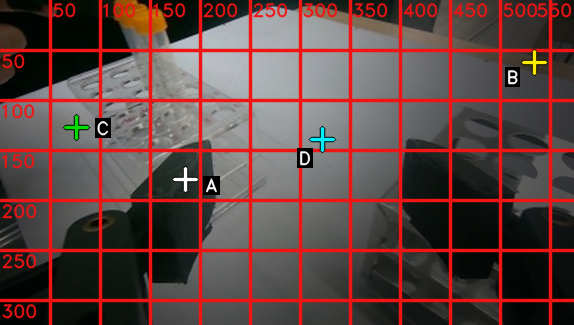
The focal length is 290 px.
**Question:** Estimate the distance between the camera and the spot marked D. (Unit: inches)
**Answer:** ~11.1 in

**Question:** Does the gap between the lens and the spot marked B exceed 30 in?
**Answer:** no

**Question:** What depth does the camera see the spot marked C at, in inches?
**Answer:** ~12.6 in

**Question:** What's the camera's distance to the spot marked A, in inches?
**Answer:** ~3.1 in

